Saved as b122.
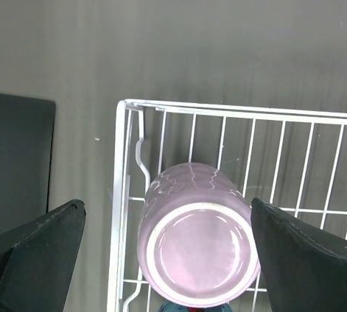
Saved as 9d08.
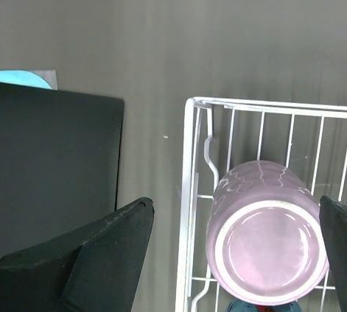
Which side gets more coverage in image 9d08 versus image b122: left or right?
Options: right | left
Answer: left
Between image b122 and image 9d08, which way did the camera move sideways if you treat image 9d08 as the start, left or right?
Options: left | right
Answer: right
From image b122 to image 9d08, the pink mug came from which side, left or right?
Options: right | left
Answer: left
